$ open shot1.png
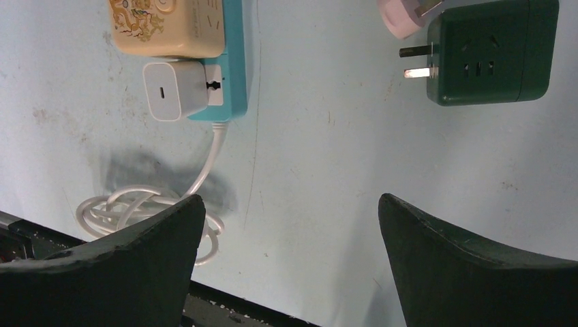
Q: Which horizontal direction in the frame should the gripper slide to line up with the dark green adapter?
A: Right.
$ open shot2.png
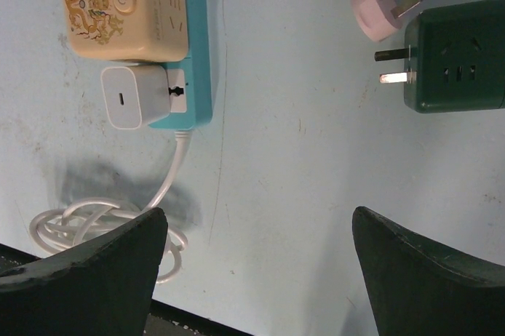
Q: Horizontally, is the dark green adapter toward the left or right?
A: Right.
